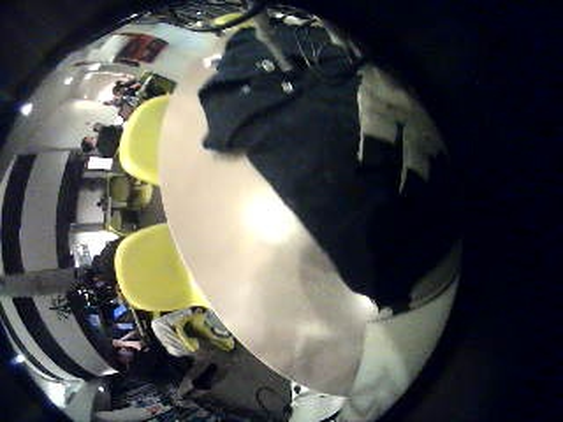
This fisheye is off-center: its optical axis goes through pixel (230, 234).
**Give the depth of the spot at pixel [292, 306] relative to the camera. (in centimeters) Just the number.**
9.2

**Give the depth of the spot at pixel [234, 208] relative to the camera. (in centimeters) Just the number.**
12.4

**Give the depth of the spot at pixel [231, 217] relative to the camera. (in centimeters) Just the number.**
12.7

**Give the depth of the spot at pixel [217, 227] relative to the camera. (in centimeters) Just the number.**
14.0

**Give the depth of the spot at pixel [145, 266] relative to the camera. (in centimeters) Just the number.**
59.0

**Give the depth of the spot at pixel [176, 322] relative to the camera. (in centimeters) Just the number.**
101.2

